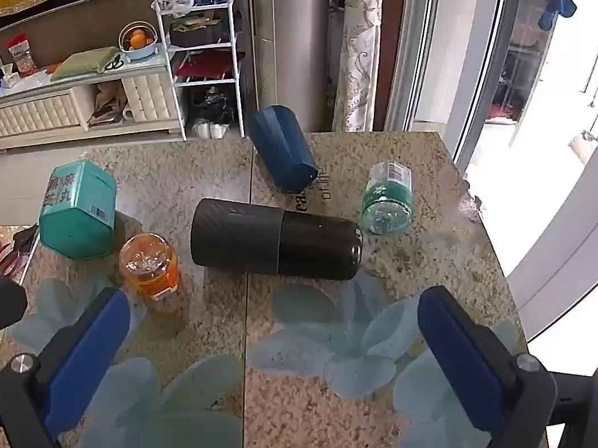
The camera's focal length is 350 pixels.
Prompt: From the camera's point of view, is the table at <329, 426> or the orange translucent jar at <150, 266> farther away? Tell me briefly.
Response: That's the orange translucent jar.

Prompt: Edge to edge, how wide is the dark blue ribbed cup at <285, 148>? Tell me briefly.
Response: 7 cm

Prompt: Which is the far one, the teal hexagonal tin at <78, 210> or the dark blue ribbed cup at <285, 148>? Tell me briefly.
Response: The dark blue ribbed cup is the more distant one.

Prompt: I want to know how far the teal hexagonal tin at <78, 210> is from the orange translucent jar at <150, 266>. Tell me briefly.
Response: Around 11 cm, point to point.

